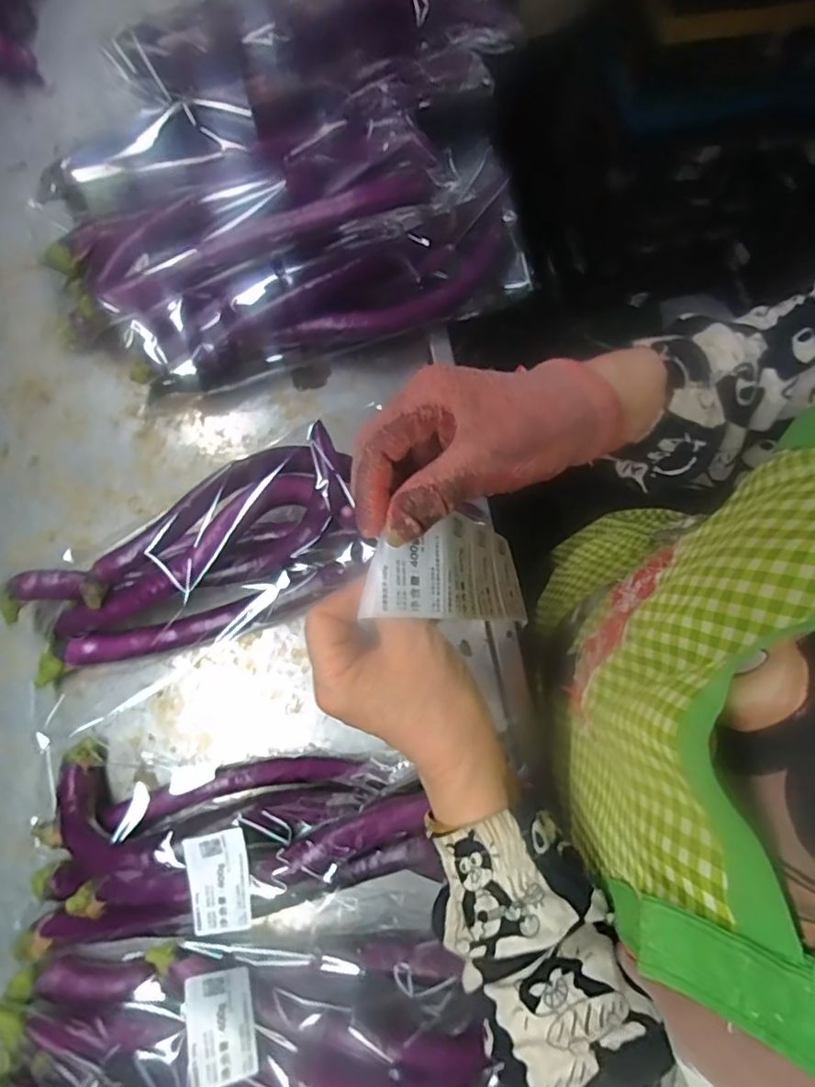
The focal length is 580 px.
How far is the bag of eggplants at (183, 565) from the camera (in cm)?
45.6
